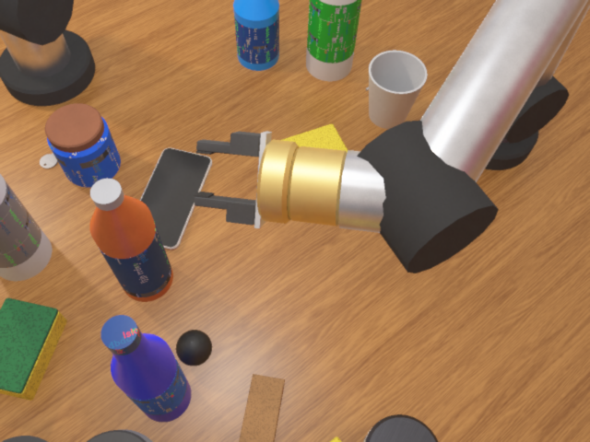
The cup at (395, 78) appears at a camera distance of 34.7 inches.
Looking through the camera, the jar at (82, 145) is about 29.4 inches away.
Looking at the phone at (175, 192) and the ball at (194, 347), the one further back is the phone.
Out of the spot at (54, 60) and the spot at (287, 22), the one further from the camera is the spot at (287, 22).
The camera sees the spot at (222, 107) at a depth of 35.6 inches.
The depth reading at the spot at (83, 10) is 39.5 inches.
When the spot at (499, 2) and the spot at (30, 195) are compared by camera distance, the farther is the spot at (30, 195).
